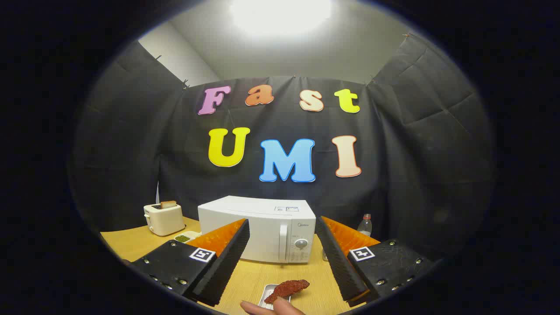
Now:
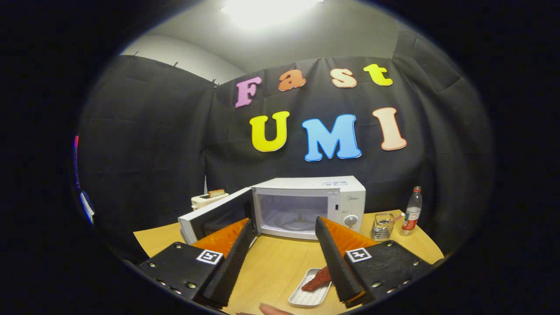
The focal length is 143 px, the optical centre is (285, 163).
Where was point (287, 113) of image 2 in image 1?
[248, 129]
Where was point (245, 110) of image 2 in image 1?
[207, 119]
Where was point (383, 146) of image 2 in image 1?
[337, 173]
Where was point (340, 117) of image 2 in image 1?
[299, 141]
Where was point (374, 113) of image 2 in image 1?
[334, 140]
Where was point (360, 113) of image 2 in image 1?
[320, 139]
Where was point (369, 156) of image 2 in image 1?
[322, 181]
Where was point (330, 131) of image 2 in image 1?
[287, 154]
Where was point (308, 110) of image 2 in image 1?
[269, 129]
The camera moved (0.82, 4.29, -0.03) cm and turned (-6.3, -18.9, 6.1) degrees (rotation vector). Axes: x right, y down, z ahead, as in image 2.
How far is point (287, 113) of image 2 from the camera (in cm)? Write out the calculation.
In image 1: (248, 129)
Lens distortion: too large to triangulate
Estimated depth ~ 95.3 cm
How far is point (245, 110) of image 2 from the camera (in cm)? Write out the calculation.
In image 1: (207, 119)
Lens distortion: too large to triangulate
Estimated depth ~ 107.5 cm
